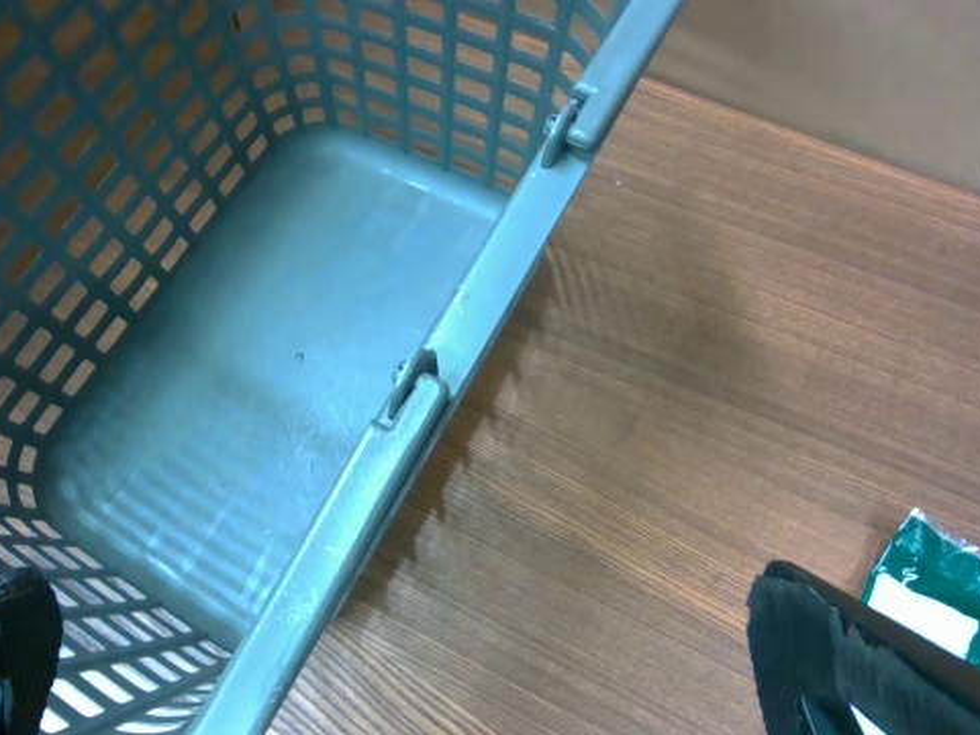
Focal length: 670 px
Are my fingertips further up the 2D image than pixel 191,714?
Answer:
yes
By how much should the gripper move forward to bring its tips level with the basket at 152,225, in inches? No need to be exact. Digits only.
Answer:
14
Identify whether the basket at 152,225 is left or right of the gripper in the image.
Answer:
left
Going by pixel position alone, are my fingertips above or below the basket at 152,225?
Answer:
below
